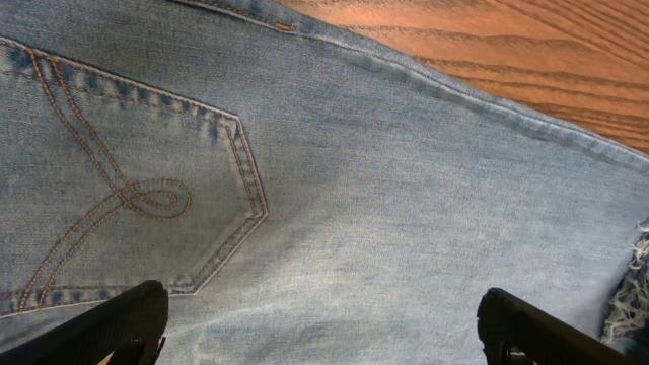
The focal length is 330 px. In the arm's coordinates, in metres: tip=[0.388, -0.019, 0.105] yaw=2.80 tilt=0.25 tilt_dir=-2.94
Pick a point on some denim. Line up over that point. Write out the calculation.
Denim: pixel (248, 162)
Where the gripper would land: (283, 180)
Error right in the picture ≈ -0.020 m
Error up in the picture ≈ 0.012 m
Picture right, in the arm's axes = (cos(yaw), sin(yaw)) = (cos(2.80), sin(2.80)) = (-0.942, 0.335)
Picture up, in the arm's axes = (-sin(yaw), cos(yaw)) = (-0.335, -0.942)
Move = error right × picture right + error up × picture up = -0.020 × (-0.942, 0.335) + 0.012 × (-0.335, -0.942) = (0.015, -0.018) m
Target = tip + move = (0.388, -0.019) + (0.015, -0.018) = (0.403, -0.037) m
Length of the move = √(0.015² + (-0.018)²) = 0.023 m
Already lined up (within 0.02 m)? 0.023 ≥ 0.02, so no
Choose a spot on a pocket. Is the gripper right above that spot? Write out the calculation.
Pocket: pixel (134, 203)
Where the gripper would land: (283, 180)
Error right in the picture ≈ -0.086 m
Error up in the picture ≈ -0.009 m
Picture right, in the arm's axes = (cos(yaw), sin(yaw)) = (cos(2.80), sin(2.80)) = (-0.942, 0.335)
Picture up, in the arm's axes = (-sin(yaw), cos(yaw)) = (-0.335, -0.942)
Move = error right × picture right + error up × picture up = -0.086 × (-0.942, 0.335) + (-0.009) × (-0.335, -0.942) = (0.084, -0.020) m
Target = tip + move = (0.388, -0.019) + (0.084, -0.020) = (0.472, -0.039) m
Length of the move = √(0.084² + (-0.020)²) = 0.086 m
Lined up (within 0.02 m)? 0.086 ≥ 0.02, so no
